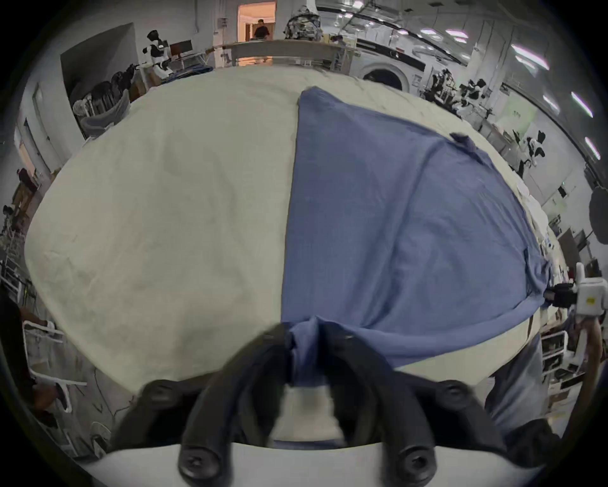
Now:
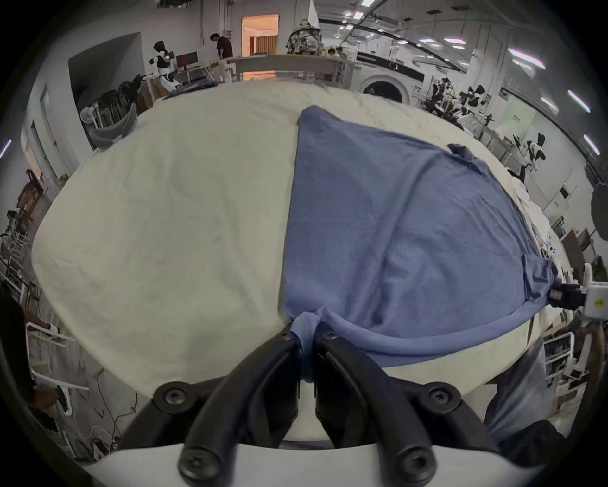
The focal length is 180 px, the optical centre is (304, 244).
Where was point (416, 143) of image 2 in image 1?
[419, 129]
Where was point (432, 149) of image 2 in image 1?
[435, 136]
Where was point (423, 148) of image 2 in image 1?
[426, 135]
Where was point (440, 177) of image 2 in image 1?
[445, 164]
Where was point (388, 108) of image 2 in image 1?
[389, 94]
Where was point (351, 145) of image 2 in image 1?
[353, 127]
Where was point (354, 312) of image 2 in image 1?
[365, 300]
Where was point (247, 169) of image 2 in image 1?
[244, 148]
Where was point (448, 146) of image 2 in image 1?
[451, 134]
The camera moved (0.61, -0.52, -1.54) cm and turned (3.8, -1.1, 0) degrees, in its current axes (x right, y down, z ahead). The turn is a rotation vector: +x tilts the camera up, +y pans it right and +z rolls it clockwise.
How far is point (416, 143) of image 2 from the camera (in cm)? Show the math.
Match in image 1: (419, 129)
Lens distortion: too large to triangulate
Depth ~ 33.8 cm
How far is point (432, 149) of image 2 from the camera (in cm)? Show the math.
Match in image 1: (435, 136)
Lens distortion: too large to triangulate
Depth ~ 33.6 cm
